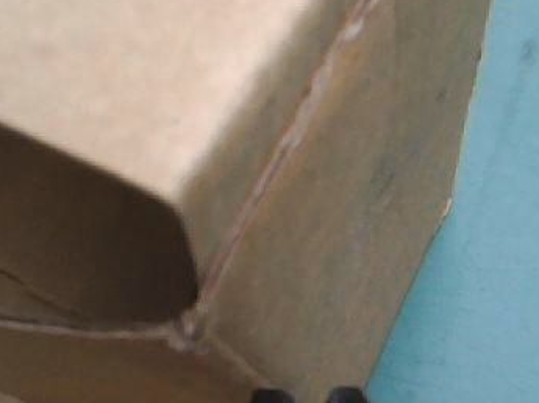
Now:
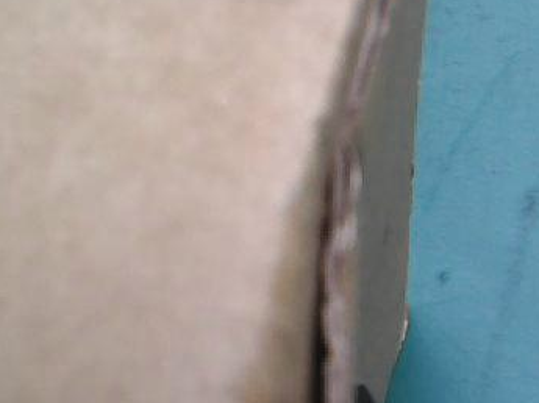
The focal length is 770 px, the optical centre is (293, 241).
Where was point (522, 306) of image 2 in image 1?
[516, 135]
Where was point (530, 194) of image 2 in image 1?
[529, 43]
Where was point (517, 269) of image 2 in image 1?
[514, 105]
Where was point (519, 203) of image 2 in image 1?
[519, 51]
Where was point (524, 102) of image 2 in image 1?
out of view
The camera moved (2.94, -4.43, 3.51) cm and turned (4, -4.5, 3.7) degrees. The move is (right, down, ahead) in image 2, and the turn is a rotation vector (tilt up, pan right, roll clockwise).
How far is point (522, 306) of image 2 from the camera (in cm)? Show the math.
Match in image 1: (516, 135)
Lens distortion: small
Corrected for the turn = (516, 135) rotated by (-4, 4.5, -3.7) degrees = (575, 171)
Shift in y = 171 − 306 = -135 px
Pixels from centre = 171 − 241 = -70 px
Depth = (focal length × move down − pixels from centre × move ahead) / shift = (770 × (-4.43) − (-70) × 3.51) / (-135) = (-3411.1 − (-245.7)) / (-135) = -3165.4 / (-135) = 23.4 cm
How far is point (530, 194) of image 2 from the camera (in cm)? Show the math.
Match in image 1: (529, 43)
Lens distortion: small
Corrected for the turn = (529, 43) rotated by (-4, 4.5, -3.7) degrees = (581, 78)
Shift in y = 78 − 194 = -116 px
Pixels from centre = 78 − 241 = -163 px
Depth = (focal length × move down − pixels from centre × move ahead) / shift = (770 × (-4.43) − (-163) × 3.51) / (-116) = (-3411.1 − (-572.13)) / (-116) = -2838.97 / (-116) = 24.5 cm
